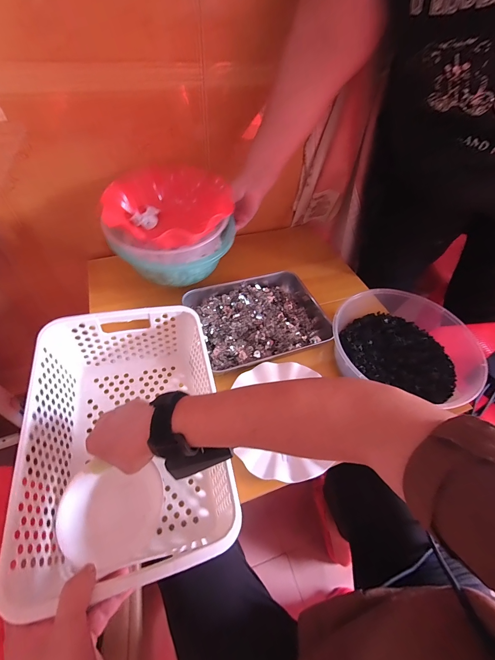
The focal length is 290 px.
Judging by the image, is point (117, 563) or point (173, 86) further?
point (173, 86)

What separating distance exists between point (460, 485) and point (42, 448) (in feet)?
1.30

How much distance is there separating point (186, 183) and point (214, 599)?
27.50 inches

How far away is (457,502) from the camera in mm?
159

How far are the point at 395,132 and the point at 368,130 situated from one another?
0.09 meters

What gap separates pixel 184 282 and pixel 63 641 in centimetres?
48.7

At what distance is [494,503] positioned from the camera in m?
0.15

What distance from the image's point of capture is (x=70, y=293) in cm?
77.0

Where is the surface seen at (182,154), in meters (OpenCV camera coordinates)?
(-0.133, -0.359, 0.602)

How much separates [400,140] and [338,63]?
188mm

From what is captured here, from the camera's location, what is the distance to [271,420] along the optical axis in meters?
0.24

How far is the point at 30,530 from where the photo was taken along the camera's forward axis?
0.29 meters

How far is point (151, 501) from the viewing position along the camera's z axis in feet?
1.24

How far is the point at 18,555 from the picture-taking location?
10.39 inches

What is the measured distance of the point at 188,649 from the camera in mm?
364

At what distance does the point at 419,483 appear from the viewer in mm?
177

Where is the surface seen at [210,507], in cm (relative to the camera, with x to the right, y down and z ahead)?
(-4.8, 23.2, 38.4)

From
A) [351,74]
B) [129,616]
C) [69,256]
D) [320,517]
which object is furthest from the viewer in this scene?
[320,517]

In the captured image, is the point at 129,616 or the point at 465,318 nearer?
the point at 129,616

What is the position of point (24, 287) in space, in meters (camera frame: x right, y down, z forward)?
(-0.527, -0.102, 0.697)

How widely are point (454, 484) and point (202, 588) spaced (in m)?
0.39

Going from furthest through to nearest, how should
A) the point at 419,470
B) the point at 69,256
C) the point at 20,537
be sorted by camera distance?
the point at 69,256 > the point at 20,537 > the point at 419,470

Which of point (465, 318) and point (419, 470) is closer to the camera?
point (419, 470)
